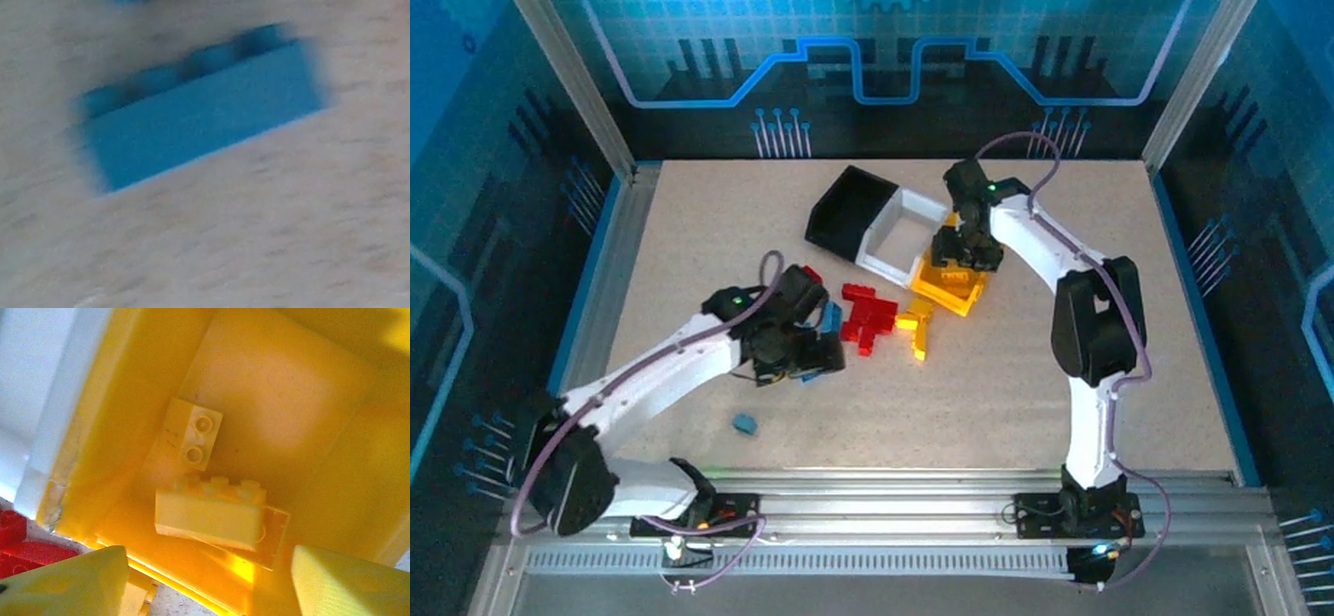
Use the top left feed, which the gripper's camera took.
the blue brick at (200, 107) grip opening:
2.6 centimeters
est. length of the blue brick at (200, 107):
6.1 centimeters
